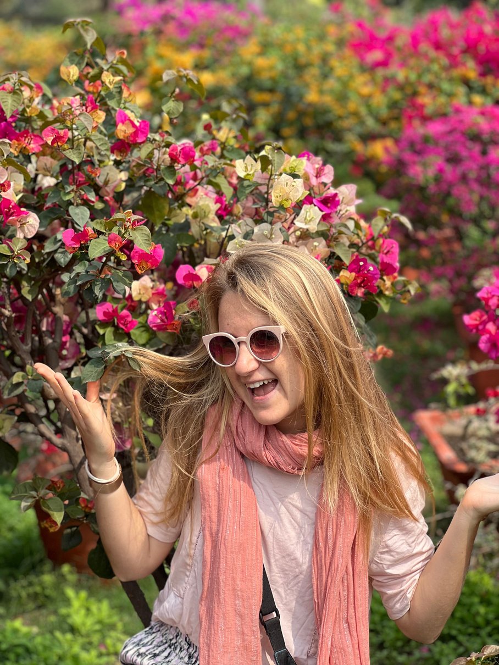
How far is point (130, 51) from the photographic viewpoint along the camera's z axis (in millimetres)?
7016

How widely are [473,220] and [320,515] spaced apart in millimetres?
3622

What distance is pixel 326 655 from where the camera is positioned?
1.53m

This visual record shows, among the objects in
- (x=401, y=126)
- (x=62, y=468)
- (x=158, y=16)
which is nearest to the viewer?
(x=62, y=468)

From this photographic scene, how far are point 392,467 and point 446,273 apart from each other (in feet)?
11.3

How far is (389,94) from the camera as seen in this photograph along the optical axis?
6094 millimetres

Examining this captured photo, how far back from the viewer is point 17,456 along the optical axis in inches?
73.2

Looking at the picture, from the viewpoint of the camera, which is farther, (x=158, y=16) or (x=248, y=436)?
(x=158, y=16)

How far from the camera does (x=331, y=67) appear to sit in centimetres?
627

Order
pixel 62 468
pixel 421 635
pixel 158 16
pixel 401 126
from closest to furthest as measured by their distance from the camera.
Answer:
pixel 421 635 < pixel 62 468 < pixel 401 126 < pixel 158 16

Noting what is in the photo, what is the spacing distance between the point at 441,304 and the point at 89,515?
5082 millimetres

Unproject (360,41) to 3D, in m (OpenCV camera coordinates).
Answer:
(0.98, -2.57, 6.75)

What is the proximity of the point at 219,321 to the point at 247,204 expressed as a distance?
37 cm

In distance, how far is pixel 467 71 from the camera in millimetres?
5867

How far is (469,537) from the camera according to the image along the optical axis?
4.80 ft

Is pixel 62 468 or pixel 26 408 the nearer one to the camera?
pixel 26 408

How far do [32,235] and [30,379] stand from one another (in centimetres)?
31

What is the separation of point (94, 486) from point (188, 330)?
0.41 m

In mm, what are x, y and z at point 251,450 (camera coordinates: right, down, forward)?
(4, 248, 1604)

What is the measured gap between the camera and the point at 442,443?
3.53 meters

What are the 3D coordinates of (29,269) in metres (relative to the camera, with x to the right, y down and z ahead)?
(-0.49, -0.14, 1.69)

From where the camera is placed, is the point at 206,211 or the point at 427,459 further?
the point at 427,459

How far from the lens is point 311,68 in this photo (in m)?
6.25
